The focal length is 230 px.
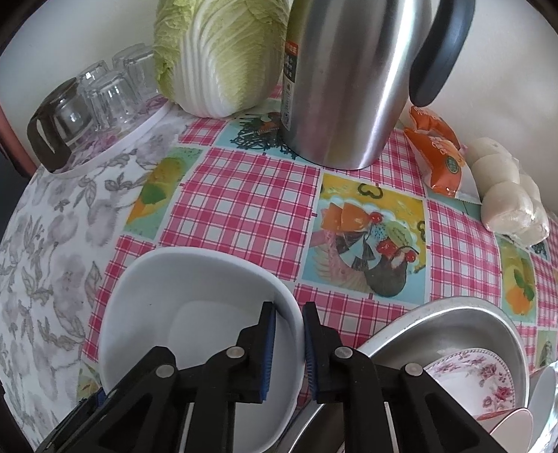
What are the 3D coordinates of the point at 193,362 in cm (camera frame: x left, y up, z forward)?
(6.4, -9.7, 13.8)

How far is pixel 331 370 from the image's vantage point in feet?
0.218

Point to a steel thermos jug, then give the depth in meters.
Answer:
(345, 78), 0.151 meters

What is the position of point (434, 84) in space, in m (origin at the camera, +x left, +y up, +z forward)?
(-0.091, 0.088, 0.094)

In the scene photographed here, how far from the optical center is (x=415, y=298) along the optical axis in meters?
0.166

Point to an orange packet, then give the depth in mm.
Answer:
(437, 149), 206 mm

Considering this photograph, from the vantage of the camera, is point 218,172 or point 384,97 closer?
point 384,97

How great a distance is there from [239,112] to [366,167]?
0.175 m

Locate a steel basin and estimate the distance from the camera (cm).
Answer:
[450,321], 10.5 cm

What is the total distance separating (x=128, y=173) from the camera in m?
0.222

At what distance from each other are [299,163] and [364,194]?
7.4cm

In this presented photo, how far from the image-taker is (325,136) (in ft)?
0.671

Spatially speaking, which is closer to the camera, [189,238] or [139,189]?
[189,238]

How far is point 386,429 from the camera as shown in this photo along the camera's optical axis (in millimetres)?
36

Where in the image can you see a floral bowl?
(480, 381)

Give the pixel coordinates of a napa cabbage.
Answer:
(222, 48)

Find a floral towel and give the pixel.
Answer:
(38,265)

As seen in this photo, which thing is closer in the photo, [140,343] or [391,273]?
[140,343]

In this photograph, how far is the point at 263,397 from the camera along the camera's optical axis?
58 mm

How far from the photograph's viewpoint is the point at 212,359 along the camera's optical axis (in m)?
0.069

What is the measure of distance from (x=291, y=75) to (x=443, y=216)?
8.40 inches

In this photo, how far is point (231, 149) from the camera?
0.238 m

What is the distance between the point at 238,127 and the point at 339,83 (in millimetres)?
140
